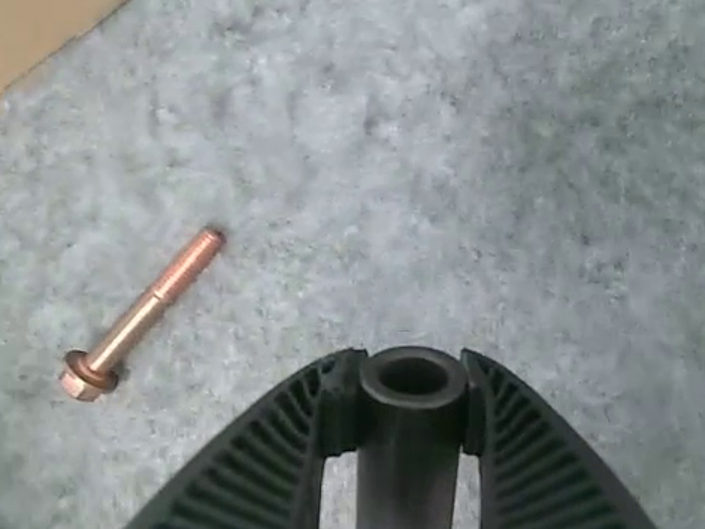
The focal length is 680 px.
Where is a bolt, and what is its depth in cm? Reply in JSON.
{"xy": [144, 317], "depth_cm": 23.6}
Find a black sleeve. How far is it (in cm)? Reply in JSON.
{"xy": [410, 462], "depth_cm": 12.1}
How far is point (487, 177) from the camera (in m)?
0.22
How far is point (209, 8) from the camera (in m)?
0.25
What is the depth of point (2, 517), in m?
0.25
